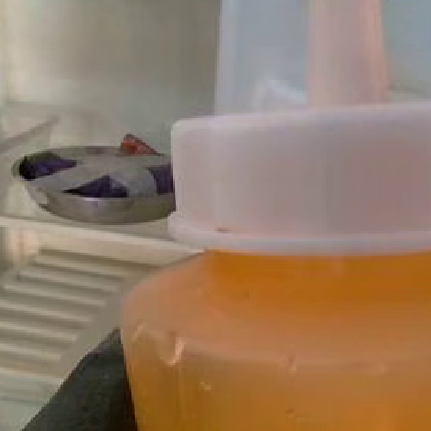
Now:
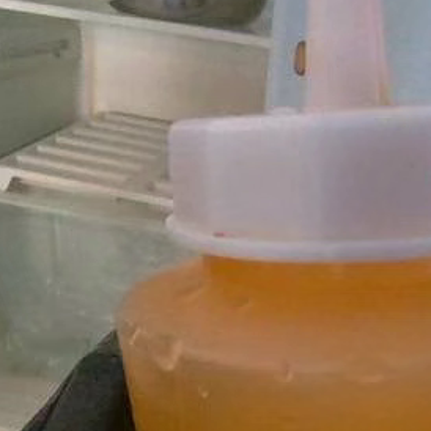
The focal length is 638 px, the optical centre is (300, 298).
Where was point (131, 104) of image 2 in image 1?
[62, 240]
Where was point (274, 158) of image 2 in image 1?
moved
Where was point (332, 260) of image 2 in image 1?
moved
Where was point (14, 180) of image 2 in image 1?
out of view
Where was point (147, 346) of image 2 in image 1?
on the gripper
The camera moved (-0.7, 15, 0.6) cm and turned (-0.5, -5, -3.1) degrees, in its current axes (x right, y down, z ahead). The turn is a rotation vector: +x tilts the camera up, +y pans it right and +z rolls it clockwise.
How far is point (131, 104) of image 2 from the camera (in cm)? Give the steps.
In image 1: (62, 240)
Lens distortion: small
With the camera's turn undone = (62, 240) rotated by (0.5, 5, 3.1) degrees = (127, 225)
Shift in y = 225 - 104 = 121 px
Pixels from centre = 225 - 298 = -73 px
Depth = (focal length · move down - pixels from centre · move ahead) / shift = (638 · 15 - (-73) · 0.6) / 121 = (9570 - (-43.8)) / 121 = 9613.8 / 121 = 79.5 cm
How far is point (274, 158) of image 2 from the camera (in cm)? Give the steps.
In image 1: it moved, so can't triangulate
Depth by eye ≈ 5.8 cm
